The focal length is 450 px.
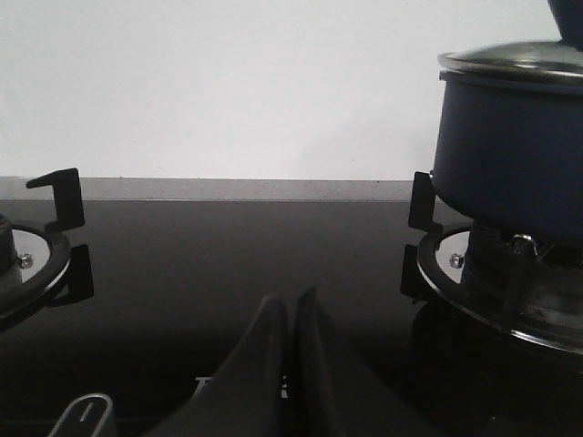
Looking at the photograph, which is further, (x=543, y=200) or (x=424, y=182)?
(x=424, y=182)

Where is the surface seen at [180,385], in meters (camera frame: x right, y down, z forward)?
(-0.058, 0.096, 0.235)

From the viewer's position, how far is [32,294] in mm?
305

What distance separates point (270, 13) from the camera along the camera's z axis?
503 millimetres

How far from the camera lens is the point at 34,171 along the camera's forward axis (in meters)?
0.555

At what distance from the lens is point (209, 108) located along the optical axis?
1.759 feet

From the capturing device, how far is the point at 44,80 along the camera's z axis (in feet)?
1.690

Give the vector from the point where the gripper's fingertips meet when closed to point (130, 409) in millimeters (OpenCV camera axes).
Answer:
(-78, 68, 104)

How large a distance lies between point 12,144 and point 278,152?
1.041ft

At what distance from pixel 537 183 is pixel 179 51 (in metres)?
0.406

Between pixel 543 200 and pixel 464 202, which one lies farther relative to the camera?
pixel 464 202

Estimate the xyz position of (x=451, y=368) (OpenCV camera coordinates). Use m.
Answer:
(0.089, 0.093, 0.252)

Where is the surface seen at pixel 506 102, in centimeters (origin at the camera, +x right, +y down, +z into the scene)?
(11.6, -5.3, 24.4)

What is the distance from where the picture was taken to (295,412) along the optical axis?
10.5 cm

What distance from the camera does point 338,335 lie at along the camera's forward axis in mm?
91

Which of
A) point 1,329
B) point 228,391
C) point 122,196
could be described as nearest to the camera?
point 228,391

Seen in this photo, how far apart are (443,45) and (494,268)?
0.324 metres

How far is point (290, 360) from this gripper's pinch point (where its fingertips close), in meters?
0.108

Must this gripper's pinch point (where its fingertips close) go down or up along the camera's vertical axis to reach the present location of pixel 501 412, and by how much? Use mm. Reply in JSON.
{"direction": "down", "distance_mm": 72}

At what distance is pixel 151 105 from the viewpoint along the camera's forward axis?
0.530 m

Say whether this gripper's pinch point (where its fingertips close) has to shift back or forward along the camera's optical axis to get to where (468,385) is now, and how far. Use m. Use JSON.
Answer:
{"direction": "forward", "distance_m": 0.124}

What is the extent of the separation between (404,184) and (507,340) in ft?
0.993

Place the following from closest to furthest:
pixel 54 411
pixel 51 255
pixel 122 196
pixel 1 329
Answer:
pixel 54 411 < pixel 1 329 < pixel 51 255 < pixel 122 196

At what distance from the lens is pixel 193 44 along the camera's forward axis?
50.9 cm

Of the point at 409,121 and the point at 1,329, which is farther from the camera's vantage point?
the point at 409,121

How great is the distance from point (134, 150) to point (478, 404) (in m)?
0.461

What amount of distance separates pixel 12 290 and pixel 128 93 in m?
0.290
